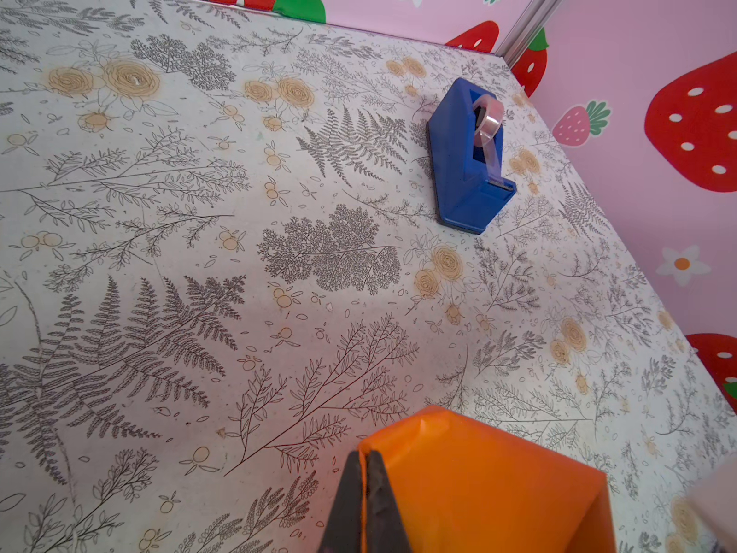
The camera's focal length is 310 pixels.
Prompt: From this vantage point, how far off is the blue tape dispenser at (468, 158)?
A. 13 inches
B. 25 inches
C. 18 inches
D. 9 inches
Response: A

Prompt: How much farther into the scene does point (401, 71) lie than point (465, 318)?
A. 10 inches
B. 5 inches
Response: B

Prompt: I need to know which of point (555, 136) and point (291, 365) is farther from the camera.
A. point (555, 136)
B. point (291, 365)
Response: A

Prompt: Which object lies further away from the lens, point (488, 226) or point (275, 242)?
A. point (275, 242)
B. point (488, 226)
Response: B

Prompt: From this vantage point, how far off is point (213, 187)?
A. 5 inches
B. 10 inches
Response: B

Prompt: Distance between the blue tape dispenser at (468, 158) and point (275, 242) please
A. 12 inches
B. 8 inches
Response: B

Prompt: Compute the norm of the vector from point (465, 318) to point (213, 187).
A. 7 inches
B. 10 inches
Response: B

Prompt: Measure the straight-line distance from point (291, 365) to point (555, 136).
A. 49 inches
B. 97 inches
C. 25 inches
D. 13 inches
Response: C

